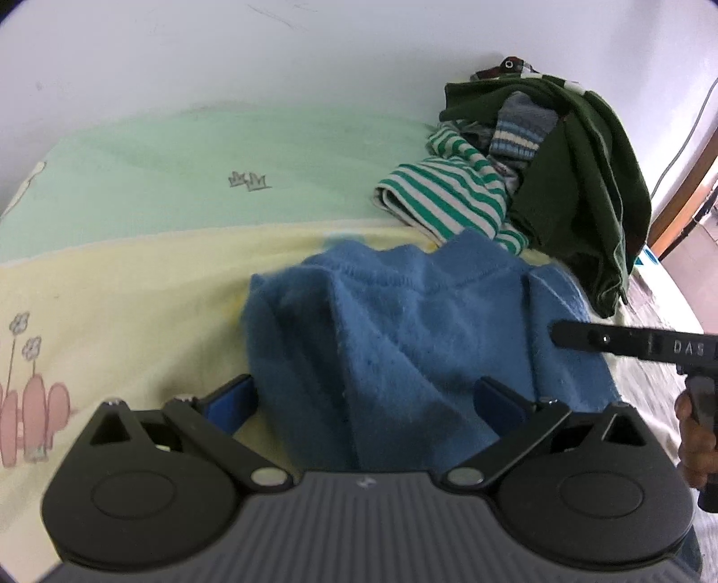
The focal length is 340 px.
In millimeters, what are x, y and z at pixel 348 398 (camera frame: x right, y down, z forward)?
(-7, 38, 125)

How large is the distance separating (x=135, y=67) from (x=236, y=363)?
1.090 feet

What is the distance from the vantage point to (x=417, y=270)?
21.8 centimetres

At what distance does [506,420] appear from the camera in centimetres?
10.7

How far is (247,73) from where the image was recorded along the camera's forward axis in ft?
0.94

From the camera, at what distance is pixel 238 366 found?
6.00 inches

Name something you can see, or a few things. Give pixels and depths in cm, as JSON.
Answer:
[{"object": "blue sweater", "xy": [404, 332], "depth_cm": 18.3}]

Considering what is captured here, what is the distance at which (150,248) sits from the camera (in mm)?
176

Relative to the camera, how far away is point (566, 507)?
0.05 metres

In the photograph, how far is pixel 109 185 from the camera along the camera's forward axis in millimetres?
198

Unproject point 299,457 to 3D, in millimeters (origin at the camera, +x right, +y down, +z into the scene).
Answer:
(-28, 64, 123)

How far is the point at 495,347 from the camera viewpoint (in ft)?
0.65

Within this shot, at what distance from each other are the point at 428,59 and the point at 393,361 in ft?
1.29

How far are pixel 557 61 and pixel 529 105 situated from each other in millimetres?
240

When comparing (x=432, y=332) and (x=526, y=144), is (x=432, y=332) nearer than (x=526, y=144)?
Yes

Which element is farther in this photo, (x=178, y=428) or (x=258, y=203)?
(x=258, y=203)

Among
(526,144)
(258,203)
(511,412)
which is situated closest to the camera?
(511,412)

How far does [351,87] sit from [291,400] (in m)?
0.37
